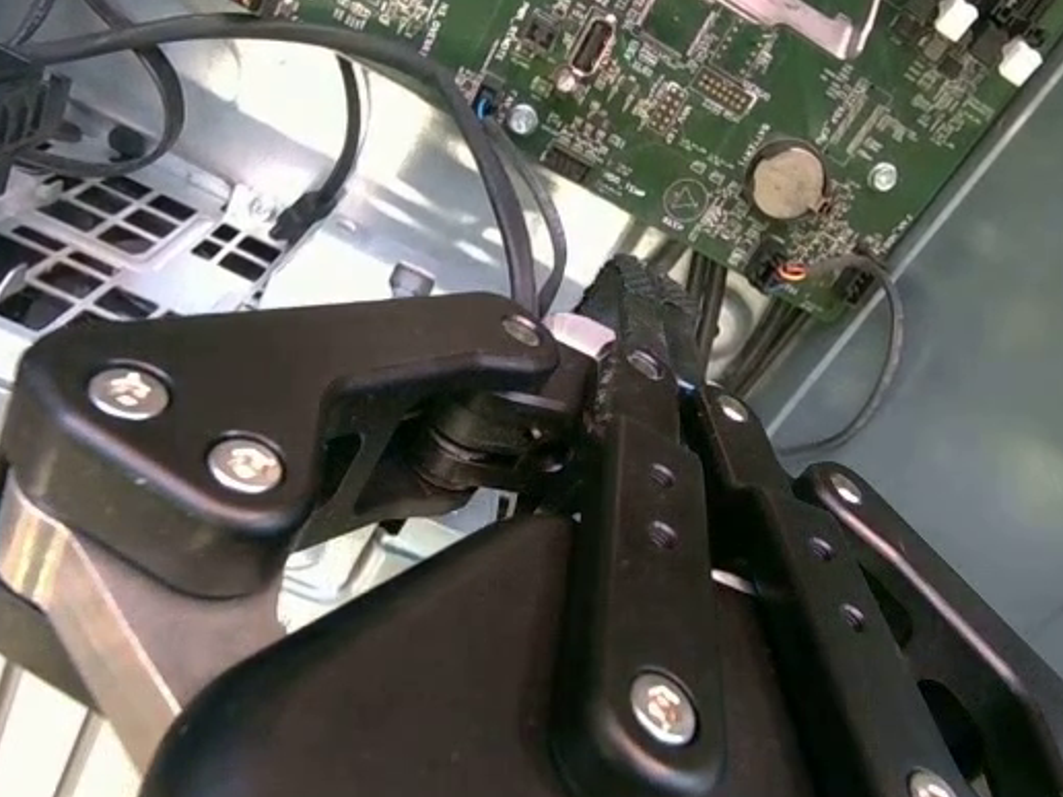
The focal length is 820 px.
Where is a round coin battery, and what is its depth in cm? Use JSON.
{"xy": [787, 180], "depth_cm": 22.1}
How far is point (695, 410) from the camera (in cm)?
12.7
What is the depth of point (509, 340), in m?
0.110
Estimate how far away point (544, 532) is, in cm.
8.5
